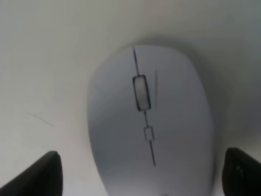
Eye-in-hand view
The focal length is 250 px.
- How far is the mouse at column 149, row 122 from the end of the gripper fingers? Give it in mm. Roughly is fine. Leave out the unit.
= 20
